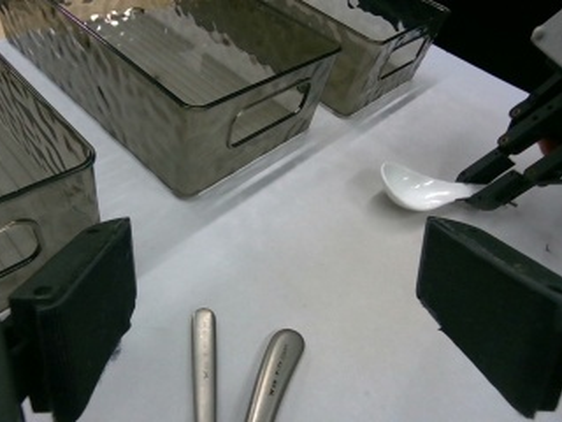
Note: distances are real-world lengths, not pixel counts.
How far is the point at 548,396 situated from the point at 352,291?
0.574 feet

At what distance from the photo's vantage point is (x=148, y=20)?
403 mm

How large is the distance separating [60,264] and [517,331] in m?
0.087

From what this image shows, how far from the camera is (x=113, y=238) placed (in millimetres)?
82

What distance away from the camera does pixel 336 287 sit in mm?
244

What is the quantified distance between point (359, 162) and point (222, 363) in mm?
206

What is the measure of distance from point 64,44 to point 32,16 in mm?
44

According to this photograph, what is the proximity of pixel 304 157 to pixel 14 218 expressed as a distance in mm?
220

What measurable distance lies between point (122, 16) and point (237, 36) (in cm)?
14.7

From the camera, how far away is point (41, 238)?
0.541 ft

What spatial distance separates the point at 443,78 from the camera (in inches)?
18.95

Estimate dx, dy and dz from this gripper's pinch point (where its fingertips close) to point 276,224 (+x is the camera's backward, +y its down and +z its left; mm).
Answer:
(-151, 1, 3)

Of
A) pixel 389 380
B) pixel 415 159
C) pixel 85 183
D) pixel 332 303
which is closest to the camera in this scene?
pixel 85 183

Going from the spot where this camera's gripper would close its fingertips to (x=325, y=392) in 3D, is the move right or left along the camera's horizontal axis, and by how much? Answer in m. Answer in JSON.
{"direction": "right", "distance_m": 0.023}

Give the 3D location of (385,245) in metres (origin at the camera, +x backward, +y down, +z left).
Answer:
(-0.277, 0.024, -0.073)

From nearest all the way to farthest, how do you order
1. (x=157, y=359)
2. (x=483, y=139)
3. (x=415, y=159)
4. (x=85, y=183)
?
(x=85, y=183) → (x=157, y=359) → (x=415, y=159) → (x=483, y=139)

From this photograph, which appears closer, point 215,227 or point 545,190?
point 215,227

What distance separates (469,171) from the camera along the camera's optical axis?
320 mm

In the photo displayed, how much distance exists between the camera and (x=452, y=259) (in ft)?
0.293

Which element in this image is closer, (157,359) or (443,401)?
(157,359)

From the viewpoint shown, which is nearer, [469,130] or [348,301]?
[348,301]

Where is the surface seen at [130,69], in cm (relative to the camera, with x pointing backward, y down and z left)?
(-21.6, -8.3, 8.8)

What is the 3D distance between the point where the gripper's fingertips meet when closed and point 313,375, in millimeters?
121

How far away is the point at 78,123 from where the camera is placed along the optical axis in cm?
27.9

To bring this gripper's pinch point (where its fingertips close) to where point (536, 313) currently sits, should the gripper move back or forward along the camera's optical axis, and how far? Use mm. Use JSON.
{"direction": "back", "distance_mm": 44}

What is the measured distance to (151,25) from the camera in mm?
397

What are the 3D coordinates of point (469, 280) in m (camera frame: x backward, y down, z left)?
(-0.084, 0.015, -0.040)
